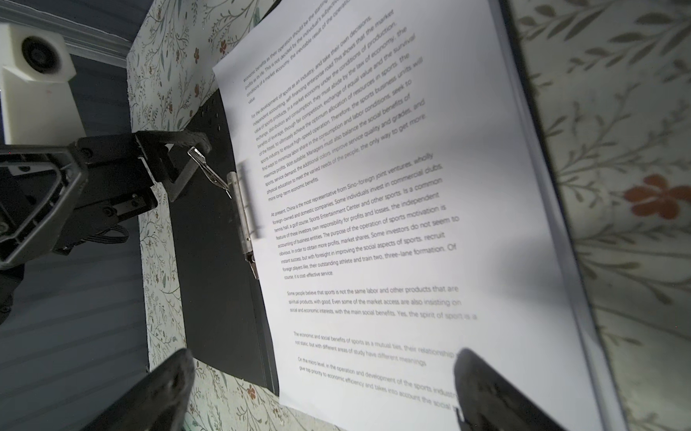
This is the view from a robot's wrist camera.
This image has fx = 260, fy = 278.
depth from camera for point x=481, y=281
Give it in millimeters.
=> 132
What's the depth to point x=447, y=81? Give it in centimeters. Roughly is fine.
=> 14
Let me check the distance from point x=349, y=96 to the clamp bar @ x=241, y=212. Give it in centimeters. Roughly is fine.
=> 15
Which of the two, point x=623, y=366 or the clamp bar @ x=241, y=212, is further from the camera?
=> clamp bar @ x=241, y=212
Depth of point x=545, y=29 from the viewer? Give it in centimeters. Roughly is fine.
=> 11
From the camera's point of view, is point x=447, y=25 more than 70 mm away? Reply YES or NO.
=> YES
